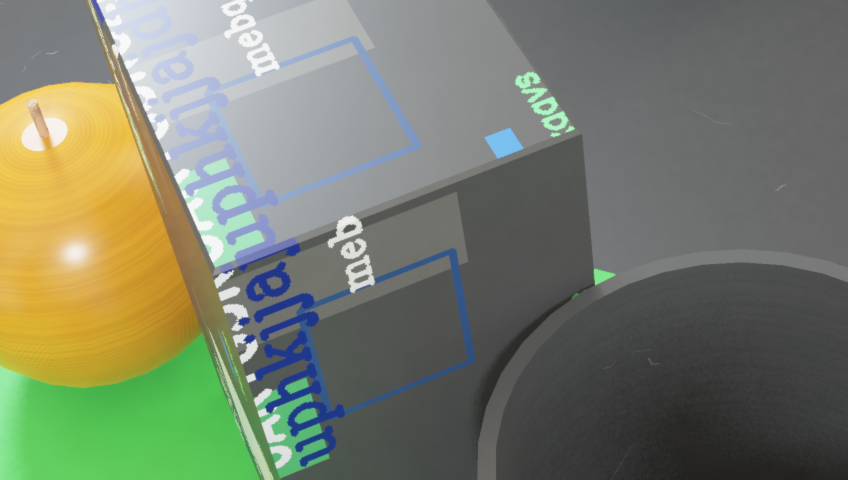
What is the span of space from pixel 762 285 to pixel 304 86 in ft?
0.286

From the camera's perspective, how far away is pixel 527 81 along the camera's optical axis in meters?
0.291

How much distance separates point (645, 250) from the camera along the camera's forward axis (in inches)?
56.33

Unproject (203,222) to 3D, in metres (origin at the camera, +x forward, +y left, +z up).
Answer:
(0.279, 0.035, 0.003)

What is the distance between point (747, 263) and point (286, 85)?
8.5 centimetres

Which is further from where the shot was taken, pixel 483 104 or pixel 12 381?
pixel 12 381

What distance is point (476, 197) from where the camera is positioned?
0.284 meters

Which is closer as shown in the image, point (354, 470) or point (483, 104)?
point (483, 104)

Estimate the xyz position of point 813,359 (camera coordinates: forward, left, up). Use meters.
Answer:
(0.322, -0.071, -0.022)

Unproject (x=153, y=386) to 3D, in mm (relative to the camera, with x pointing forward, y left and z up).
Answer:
(450, 68, -37)

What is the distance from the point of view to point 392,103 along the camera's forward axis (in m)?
0.292

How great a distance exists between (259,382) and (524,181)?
55mm

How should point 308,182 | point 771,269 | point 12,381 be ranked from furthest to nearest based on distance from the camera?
point 12,381
point 771,269
point 308,182

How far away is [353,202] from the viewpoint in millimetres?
278

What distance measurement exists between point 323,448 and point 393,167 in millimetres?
58

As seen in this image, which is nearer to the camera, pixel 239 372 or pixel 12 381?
pixel 239 372

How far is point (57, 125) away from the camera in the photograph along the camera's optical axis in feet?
1.362

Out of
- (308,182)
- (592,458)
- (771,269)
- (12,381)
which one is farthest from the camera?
(12,381)

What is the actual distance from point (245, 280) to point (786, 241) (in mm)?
1185

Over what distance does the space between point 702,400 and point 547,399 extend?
40 mm

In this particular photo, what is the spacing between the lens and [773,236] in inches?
56.04

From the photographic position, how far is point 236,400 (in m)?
0.377

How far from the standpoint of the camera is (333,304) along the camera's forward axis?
0.944 feet
